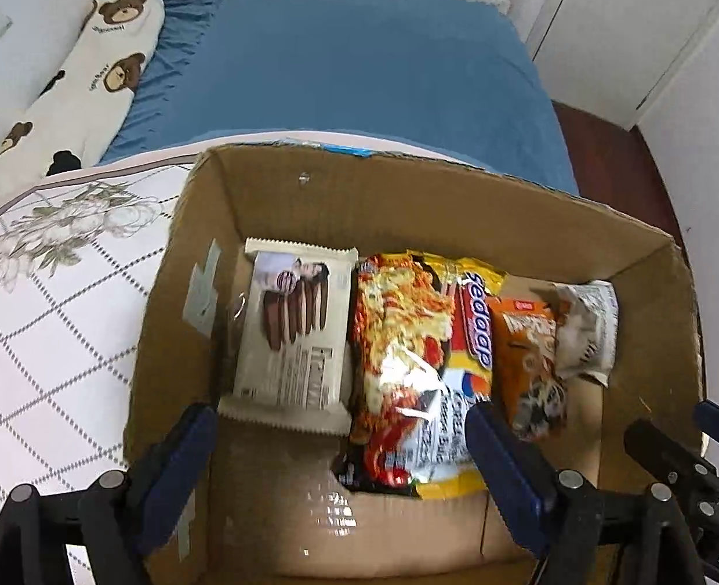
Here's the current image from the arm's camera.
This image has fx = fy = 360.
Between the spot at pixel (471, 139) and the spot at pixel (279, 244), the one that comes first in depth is the spot at pixel (279, 244).
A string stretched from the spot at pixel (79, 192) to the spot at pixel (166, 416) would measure 27.9 cm.
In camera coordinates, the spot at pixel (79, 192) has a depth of 26.7 cm.
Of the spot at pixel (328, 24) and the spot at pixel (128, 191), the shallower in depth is the spot at pixel (128, 191).
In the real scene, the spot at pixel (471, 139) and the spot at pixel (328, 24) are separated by 60.9 cm, point to point.
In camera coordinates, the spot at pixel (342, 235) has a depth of 22.7 cm.
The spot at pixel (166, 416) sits 14.7 cm from the camera.
